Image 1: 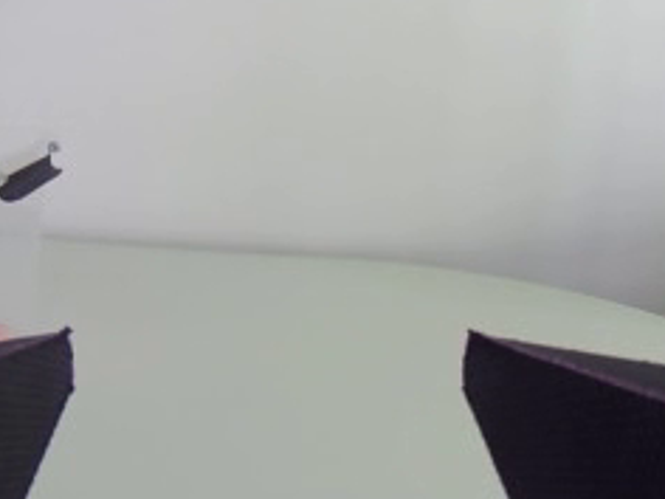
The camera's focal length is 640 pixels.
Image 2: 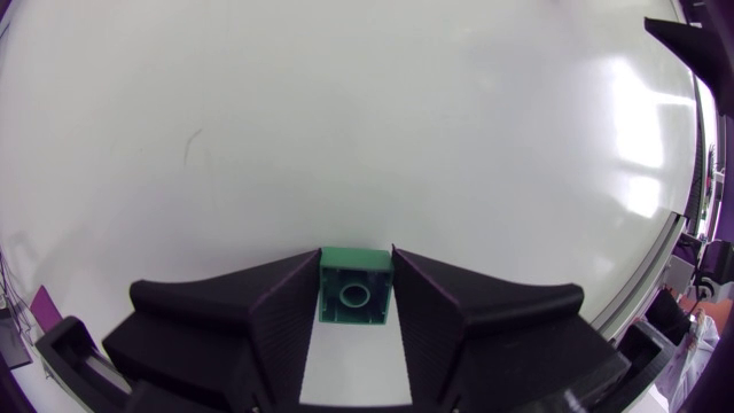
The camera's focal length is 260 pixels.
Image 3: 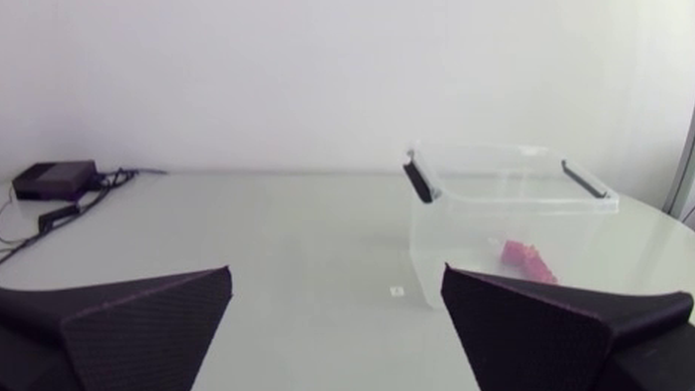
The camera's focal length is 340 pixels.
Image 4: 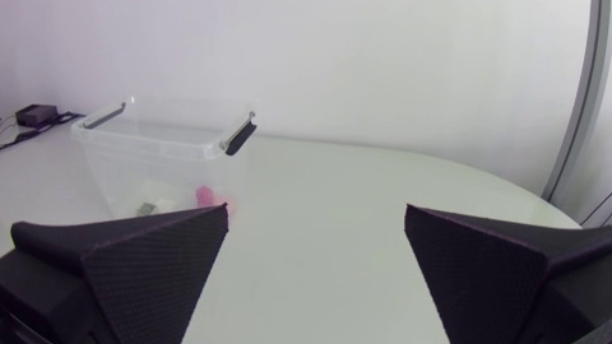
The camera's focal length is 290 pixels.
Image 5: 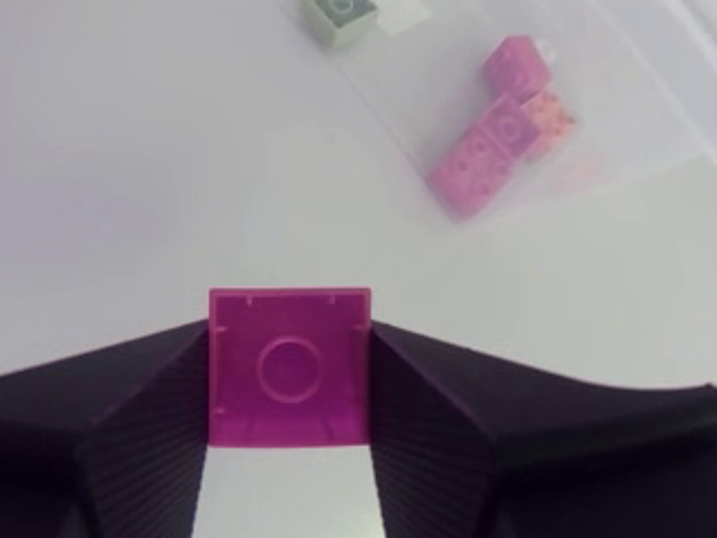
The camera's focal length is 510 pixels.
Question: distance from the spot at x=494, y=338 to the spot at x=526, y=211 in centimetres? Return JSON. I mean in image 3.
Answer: {"result_cm": 29.8}

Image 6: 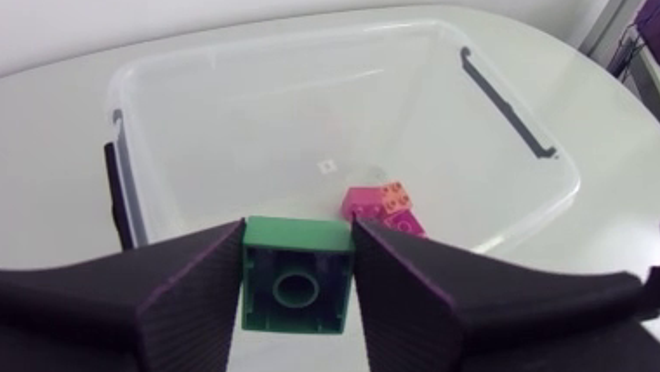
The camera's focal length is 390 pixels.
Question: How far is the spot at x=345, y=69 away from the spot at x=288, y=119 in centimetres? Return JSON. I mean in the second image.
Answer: {"result_cm": 3.5}

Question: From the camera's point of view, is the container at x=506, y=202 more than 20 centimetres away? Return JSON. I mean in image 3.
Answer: {"result": true}

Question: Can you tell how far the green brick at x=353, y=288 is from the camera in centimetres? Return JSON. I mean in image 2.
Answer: {"result_cm": 10.5}

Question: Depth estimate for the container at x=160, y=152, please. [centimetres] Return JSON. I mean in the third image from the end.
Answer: {"result_cm": 32.2}

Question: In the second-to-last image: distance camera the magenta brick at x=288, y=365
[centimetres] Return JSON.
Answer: {"result_cm": 9.7}

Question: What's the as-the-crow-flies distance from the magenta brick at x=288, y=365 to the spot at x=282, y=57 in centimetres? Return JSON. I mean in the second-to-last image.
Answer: {"result_cm": 21.4}

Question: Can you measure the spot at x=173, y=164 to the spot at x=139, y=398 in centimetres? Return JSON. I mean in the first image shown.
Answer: {"result_cm": 39.7}

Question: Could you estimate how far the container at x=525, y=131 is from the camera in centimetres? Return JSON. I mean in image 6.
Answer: {"result_cm": 27.9}

